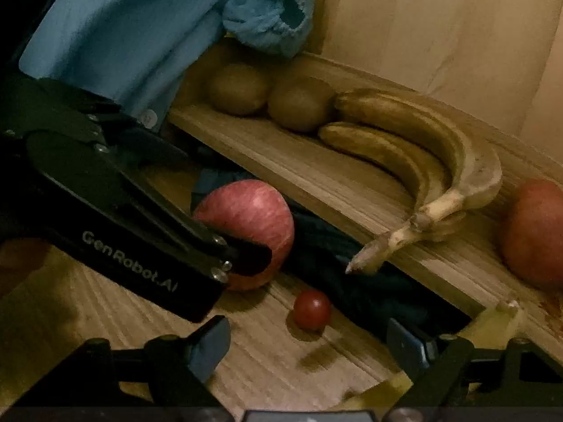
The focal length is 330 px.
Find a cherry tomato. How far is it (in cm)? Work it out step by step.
Position in the image: (312, 309)
Endpoints: (310, 330), (314, 290)
Size in pixels = √((314 - 310)² + (330 - 290)²) = 40 px
Real size ≈ 2.5 cm
Distance = focal length · real size / size in pixels = 330 · 2.5 / 40 = 20.6 cm
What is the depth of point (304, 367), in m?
0.185
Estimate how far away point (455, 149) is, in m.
0.189
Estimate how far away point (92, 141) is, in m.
0.109
